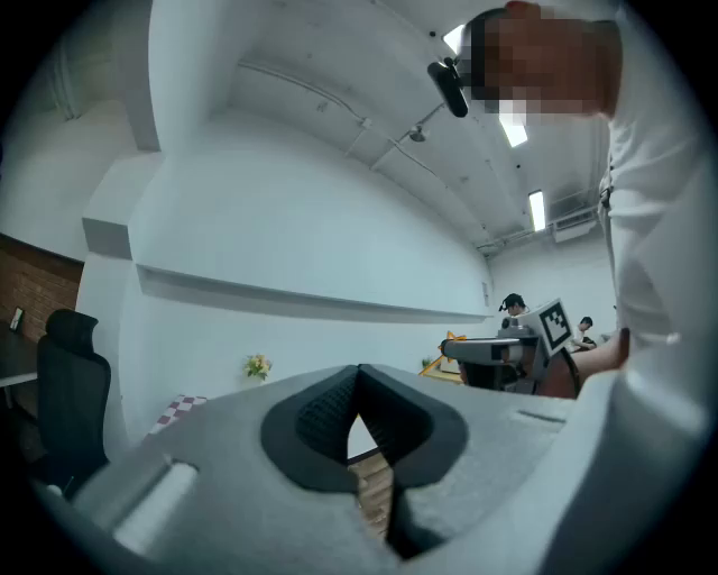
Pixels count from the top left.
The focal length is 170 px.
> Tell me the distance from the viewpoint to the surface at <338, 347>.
Approximately 1.296 m.
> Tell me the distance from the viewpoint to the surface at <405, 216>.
Approximately 1.968 m.
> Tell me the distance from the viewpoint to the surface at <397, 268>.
Approximately 1.658 m.
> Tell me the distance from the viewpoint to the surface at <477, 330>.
Approximately 2.945 m.
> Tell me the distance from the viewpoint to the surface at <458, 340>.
Approximately 0.207 m.
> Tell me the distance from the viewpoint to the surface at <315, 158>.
Approximately 1.359 m.
